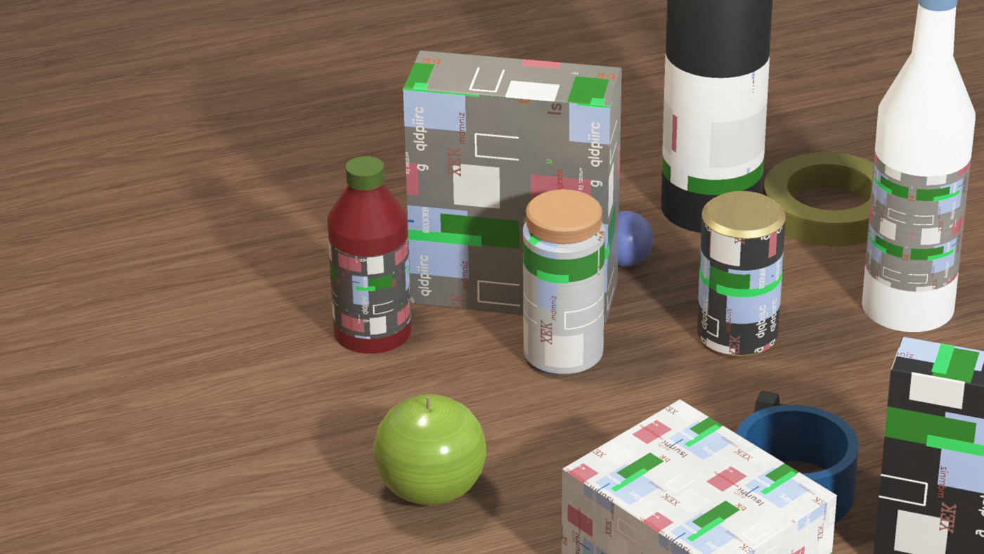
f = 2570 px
Measured from the camera, the spot at pixel <866, 74> is 2.45 meters away.
Measured from the camera, the bottle at <369, 262> is 2.04 meters away.
Measured from the camera, the ball at <633, 239> is 2.16 meters away.
Measured from the camera, the can at <740, 273> is 2.03 meters away.
